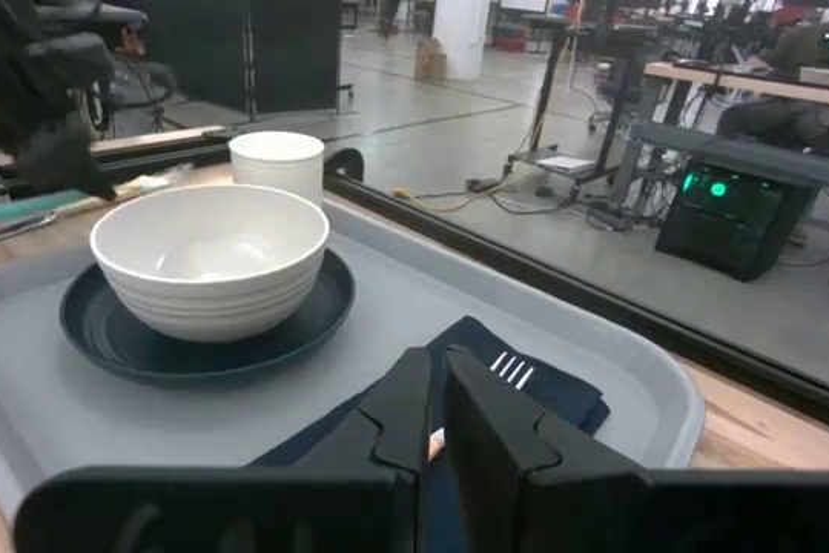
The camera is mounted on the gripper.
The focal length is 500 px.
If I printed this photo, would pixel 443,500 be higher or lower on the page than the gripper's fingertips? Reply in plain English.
In the photo, pixel 443,500 appears lower than the gripper's fingertips.
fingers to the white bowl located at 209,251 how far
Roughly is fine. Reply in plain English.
From the end effector fingertips to the white bowl located at 209,251 it is 314 mm.
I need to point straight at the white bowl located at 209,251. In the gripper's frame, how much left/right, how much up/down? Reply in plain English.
To center the white bowl located at 209,251 on the tool axis, the gripper moves 148 mm left and 59 mm down.
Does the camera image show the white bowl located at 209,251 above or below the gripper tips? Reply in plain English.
In the camera image, the white bowl located at 209,251 is above the gripper tips.
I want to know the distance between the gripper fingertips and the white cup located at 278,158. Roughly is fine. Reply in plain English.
Measured at the fingertips, my distance to the white cup located at 278,158 is 363 mm.
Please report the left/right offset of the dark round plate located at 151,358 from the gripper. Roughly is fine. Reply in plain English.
Lining my fingers up with the dark round plate located at 151,358 takes a sideways move of 160 mm left.
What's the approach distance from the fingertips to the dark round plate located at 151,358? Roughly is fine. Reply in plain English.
Moving straight along its axis, the tool tip reaches the level of the dark round plate located at 151,358 after 180 mm.
